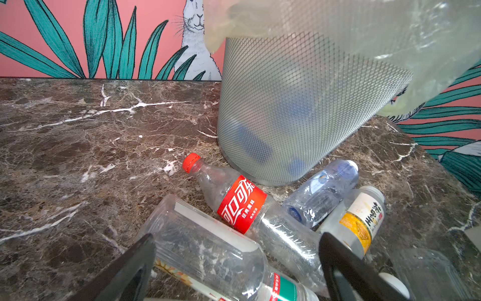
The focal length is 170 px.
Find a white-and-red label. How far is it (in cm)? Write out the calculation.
Position in the image: (243, 202)
Endpoints: (226, 194), (257, 214)
Span in the image = √((257 − 226)² + (214 − 194)²) = 37 px
Physical span ≈ 4.5 cm
Depth = focal length × physical span ÷ span in the image = 170 × 4.5 ÷ 37 = 20.7 cm
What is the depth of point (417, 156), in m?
0.472
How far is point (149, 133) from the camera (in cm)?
32.2
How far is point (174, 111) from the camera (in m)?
0.371
